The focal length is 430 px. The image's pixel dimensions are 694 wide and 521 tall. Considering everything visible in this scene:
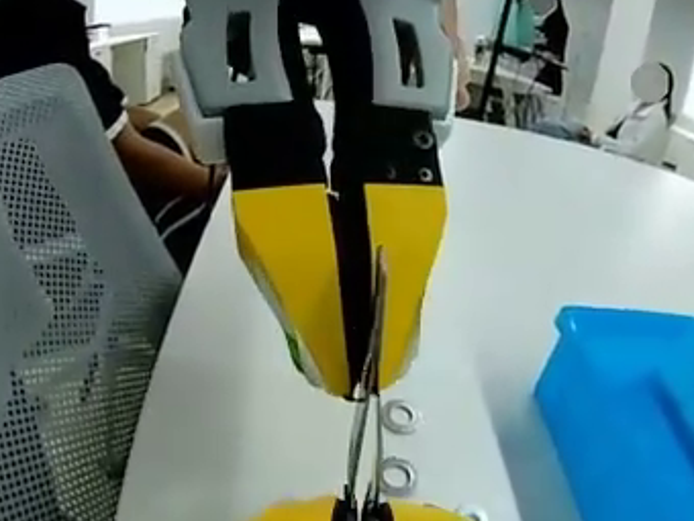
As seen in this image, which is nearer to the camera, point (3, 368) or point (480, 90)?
point (3, 368)

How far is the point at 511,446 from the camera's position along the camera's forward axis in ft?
0.591

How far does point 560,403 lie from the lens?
181mm

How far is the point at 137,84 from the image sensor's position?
3499 millimetres

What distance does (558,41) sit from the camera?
198.6cm

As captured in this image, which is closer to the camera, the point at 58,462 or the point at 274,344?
the point at 58,462

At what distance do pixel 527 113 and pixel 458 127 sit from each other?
6.199 feet

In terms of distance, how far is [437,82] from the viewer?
0.355ft

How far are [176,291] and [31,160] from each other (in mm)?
129

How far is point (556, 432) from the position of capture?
0.181 m

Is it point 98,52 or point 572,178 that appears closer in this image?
point 572,178

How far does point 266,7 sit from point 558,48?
2.517m

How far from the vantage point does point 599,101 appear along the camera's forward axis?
365.4 cm

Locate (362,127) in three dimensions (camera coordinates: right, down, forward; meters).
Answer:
(0.003, -0.032, 0.101)

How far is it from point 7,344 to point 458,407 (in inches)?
8.83

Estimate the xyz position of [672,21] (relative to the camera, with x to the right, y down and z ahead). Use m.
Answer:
(3.020, -2.414, 2.763)

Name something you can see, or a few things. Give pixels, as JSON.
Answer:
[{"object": "tweezers", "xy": [364, 399]}]

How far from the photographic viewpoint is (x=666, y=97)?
5.484 feet
